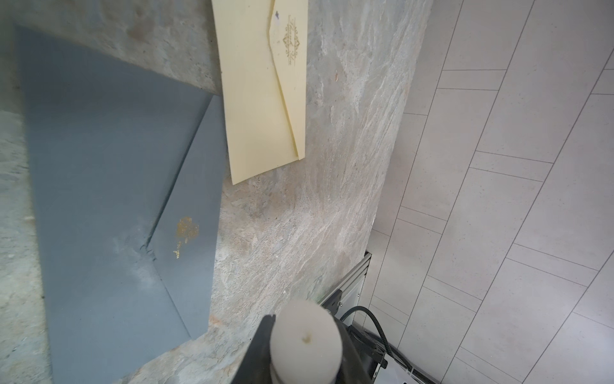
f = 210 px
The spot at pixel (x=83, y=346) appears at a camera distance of 0.148m.
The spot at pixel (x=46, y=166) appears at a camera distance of 0.111m.
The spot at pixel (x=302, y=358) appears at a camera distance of 0.062m.
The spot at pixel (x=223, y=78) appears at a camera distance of 0.162m.
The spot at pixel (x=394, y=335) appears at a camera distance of 0.724m.
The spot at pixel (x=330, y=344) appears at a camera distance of 0.065m.
